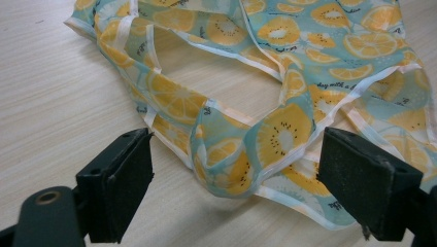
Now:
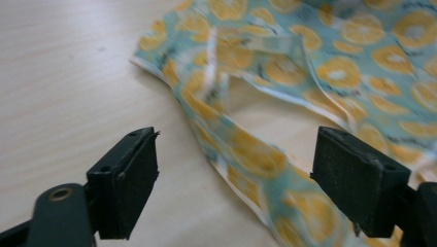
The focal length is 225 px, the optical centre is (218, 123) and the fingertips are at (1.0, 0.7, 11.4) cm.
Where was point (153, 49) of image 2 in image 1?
[87, 7]
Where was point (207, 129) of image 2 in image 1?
[130, 80]
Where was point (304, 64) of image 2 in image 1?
[243, 23]
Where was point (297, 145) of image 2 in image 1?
[230, 96]
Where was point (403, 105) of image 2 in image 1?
[335, 55]
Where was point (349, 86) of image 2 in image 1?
[288, 43]
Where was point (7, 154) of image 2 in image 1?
out of view
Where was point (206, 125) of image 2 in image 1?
[127, 75]
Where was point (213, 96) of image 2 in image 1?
[142, 49]
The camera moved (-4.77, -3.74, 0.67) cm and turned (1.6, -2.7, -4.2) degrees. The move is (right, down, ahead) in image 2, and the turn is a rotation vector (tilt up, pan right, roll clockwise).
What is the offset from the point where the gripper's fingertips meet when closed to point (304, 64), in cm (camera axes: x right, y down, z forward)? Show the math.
In image 1: (243, 23)
Lens distortion: small
Corrected for the turn = (243, 23) rotated by (-1.6, 2.7, 4.2) degrees = (260, 32)
Parallax in x = 260 - 304 = -44 px
Pixels from centre = 260 - 218 = 42 px
Depth = (focal length · move right - pixels from centre · move ahead) / parallax = (225 · (-4.77) - 42 · 0.67) / (-44) = (-1073.25 - 28.14) / (-44) = -1101.39 / (-44) = 25.0 cm
Right of the camera ≈ 9.6 cm
Down from the camera ≈ -6.7 cm
Offset = (right, down, depth) - fingertips = (9.6, -6.7, 25.0) - (1.0, 0.7, 11.4) = (8.6, -7.4, 13.6) cm
Between the fingers? no
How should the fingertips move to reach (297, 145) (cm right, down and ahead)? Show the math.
In image 1: (230, 96)
Lens distortion: small
Corrected for the turn = (230, 96) rotated by (-1.6, 2.7, 4.2) degrees = (242, 104)
Parallax in x = 242 - 297 = -55 px
Pixels from centre = 242 - 218 = 24 px
Depth = (focal length · move right - pixels from centre · move ahead) / parallax = (225 · (-4.77) - 24 · 0.67) / (-55) = (-1073.25 - 16.08) / (-55) = -1089.33 / (-55) = 19.8 cm
Right of the camera = (x - centre x) · depth / focal length = (297 - 218) · 19.8 / 225 = 7.0 cm
Down from the camera = (y - centre y) · depth / focal length = (145 - 123) · 19.8 / 225 = 1.9 cm
Offset = (right, down, depth) - fingertips = (7.0, 1.9, 19.8) - (1.0, 0.7, 11.4) = (6.0, 1.2, 8.4) cm
Between the fingers? no
